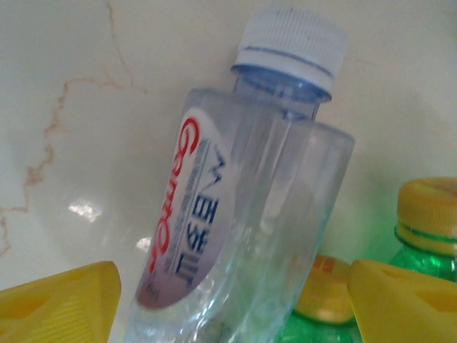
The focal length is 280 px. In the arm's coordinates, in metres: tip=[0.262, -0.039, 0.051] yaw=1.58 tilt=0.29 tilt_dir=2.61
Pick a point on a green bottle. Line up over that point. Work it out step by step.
Green bottle: at (425, 229)
Spot straight below the gripper: (233, 275)
Offset right in the image ≈ 0.068 m
Offset up in the image ≈ 0.013 m
Image right, in the arm's axes = (cos(yaw), sin(yaw)) = (cos(1.58), sin(1.58)) = (-0.009, 1.000)
Image up, in the arm's axes = (-sin(yaw), cos(yaw)) = (-1.000, -0.009)
Move = offset right × image right + offset up × image up = 0.068 × (-0.009, 1.000) + 0.013 × (-1.000, -0.009) = (-0.014, 0.068) m
Goal = tip + move = (0.262, -0.039) + (-0.014, 0.068) = (0.248, 0.029) m
Length of the move = √((-0.014)² + 0.068²) = 0.069 m
Lined up before the move (within 0.02 m)? 0.069 ≥ 0.02, so no
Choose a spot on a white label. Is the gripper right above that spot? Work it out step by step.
White label: at (194, 225)
Spot straight below the gripper: (233, 275)
Offset right in the image ≈ -0.012 m
Offset up in the image ≈ 0.024 m
Image right, in the arm's axes = (cos(yaw), sin(yaw)) = (cos(1.58), sin(1.58)) = (-0.009, 1.000)
Image up, in the arm's axes = (-sin(yaw), cos(yaw)) = (-1.000, -0.009)
Move = offset right × image right + offset up × image up = -0.012 × (-0.009, 1.000) + 0.024 × (-1.000, -0.009) = (-0.024, -0.012) m
Goal = tip + move = (0.262, -0.039) + (-0.024, -0.012) = (0.238, -0.051) m
Length of the move = √((-0.024)² + (-0.012)²) = 0.027 m
Lined up (within 0.02 m)? 0.027 ≥ 0.02, so no
